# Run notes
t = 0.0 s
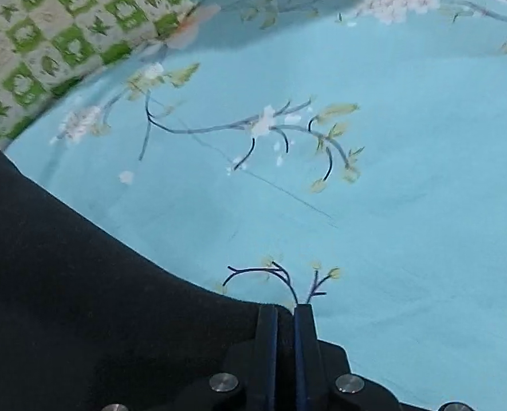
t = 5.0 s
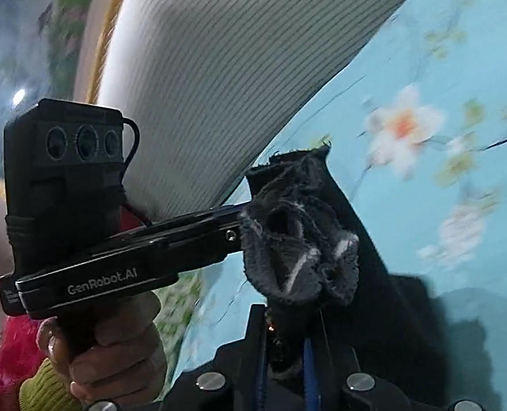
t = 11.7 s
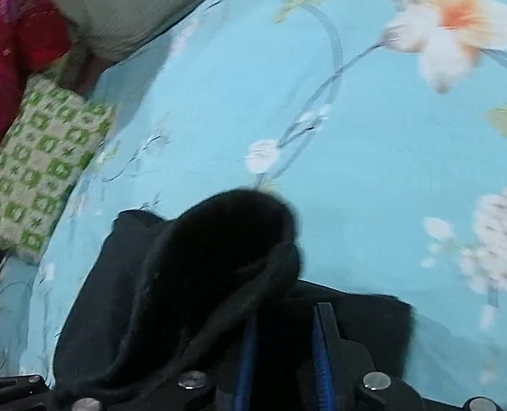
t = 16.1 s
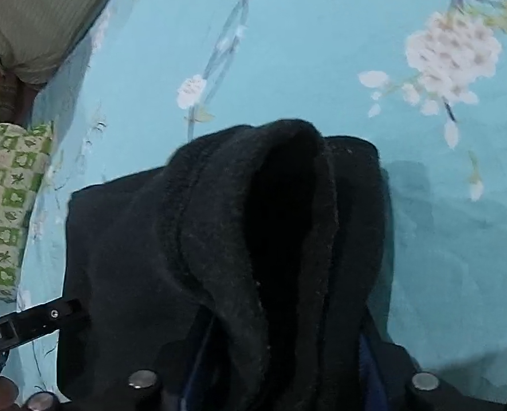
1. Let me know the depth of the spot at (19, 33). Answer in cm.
53.3 cm
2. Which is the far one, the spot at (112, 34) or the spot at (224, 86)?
the spot at (112, 34)
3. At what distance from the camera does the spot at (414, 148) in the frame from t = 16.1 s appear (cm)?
13.6 cm
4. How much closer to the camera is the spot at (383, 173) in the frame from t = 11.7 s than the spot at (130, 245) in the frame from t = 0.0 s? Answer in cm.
3.5 cm
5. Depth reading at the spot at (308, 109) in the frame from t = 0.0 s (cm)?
25.2 cm
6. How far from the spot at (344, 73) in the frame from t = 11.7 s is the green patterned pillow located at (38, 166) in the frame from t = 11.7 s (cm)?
62.5 cm
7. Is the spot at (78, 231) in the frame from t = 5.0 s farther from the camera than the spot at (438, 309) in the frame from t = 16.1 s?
yes
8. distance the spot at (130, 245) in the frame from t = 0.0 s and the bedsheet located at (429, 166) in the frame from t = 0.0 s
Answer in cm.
20.6 cm
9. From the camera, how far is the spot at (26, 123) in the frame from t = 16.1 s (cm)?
74.2 cm
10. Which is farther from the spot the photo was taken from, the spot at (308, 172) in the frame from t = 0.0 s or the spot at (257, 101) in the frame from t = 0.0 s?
the spot at (257, 101) in the frame from t = 0.0 s
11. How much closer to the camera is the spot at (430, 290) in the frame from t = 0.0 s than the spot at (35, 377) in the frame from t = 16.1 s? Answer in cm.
26.4 cm
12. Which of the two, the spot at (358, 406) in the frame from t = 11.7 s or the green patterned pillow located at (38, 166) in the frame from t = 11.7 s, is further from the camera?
the green patterned pillow located at (38, 166) in the frame from t = 11.7 s
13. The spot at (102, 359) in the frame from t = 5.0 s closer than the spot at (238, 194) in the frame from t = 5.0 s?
yes
